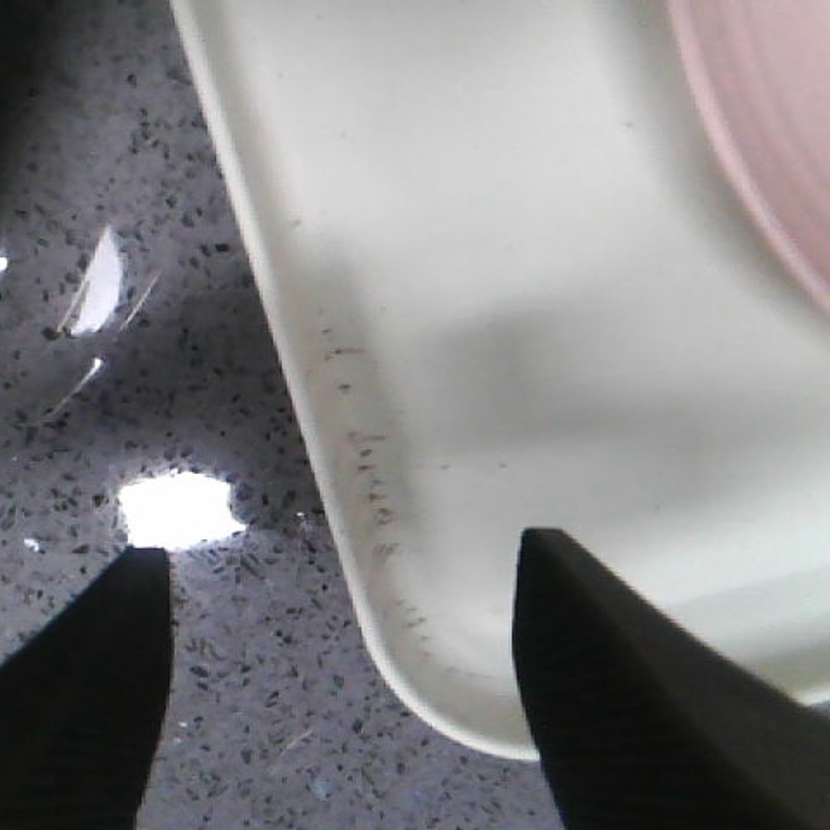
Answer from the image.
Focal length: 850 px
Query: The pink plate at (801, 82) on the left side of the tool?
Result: no
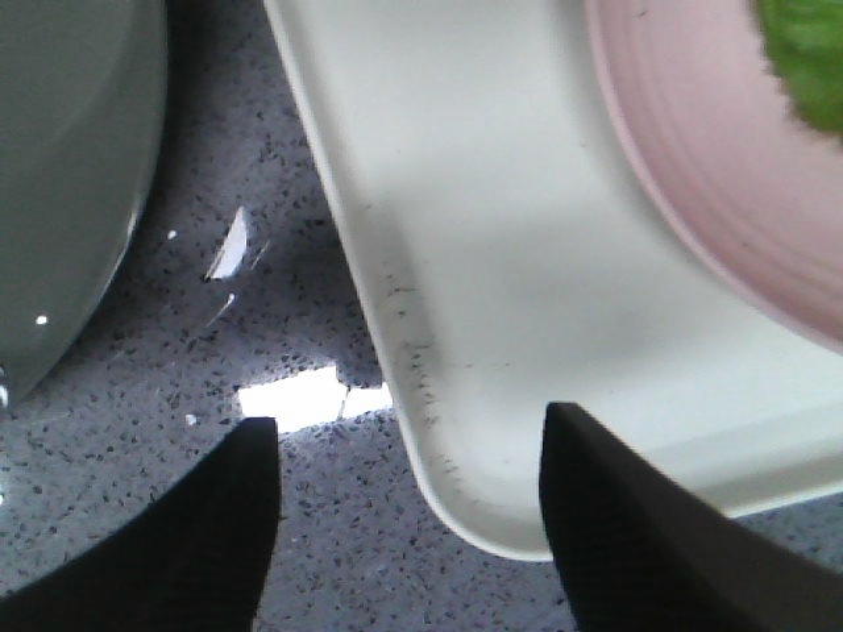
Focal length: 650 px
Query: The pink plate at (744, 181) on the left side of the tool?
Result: no
